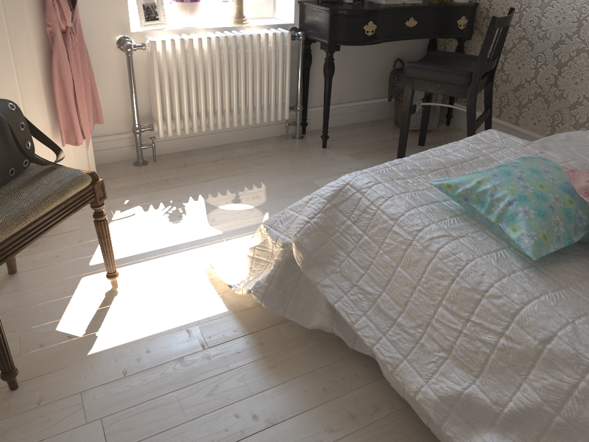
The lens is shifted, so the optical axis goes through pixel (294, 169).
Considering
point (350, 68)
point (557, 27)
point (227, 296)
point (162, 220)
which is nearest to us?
point (227, 296)

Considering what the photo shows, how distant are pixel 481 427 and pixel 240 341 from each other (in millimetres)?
781

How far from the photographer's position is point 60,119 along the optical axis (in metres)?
2.12

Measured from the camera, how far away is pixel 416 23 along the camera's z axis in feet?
9.77

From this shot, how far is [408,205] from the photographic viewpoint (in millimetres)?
1390

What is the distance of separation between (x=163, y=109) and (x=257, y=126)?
632mm

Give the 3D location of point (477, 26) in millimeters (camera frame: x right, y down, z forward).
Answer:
(1162, -914, 3231)

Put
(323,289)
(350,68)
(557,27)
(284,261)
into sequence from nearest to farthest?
(323,289) → (284,261) → (557,27) → (350,68)

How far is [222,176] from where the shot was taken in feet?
8.79

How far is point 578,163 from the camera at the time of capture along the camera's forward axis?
5.15 ft

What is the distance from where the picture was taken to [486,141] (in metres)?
1.76

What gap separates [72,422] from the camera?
132 cm

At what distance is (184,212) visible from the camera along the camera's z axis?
7.64ft

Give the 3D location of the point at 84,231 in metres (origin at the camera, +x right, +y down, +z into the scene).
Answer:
(-0.89, 0.26, 2.16)

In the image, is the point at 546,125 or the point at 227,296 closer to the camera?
the point at 227,296

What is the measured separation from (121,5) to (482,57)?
179cm

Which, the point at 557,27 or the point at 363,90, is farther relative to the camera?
the point at 363,90

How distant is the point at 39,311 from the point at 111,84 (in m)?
1.33

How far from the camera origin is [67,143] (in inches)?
86.8

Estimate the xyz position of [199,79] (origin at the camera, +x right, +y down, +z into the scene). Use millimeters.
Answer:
(-508, -481, 2710)

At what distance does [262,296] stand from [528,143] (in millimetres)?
1023

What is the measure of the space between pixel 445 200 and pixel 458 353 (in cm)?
44

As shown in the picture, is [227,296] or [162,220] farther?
[162,220]
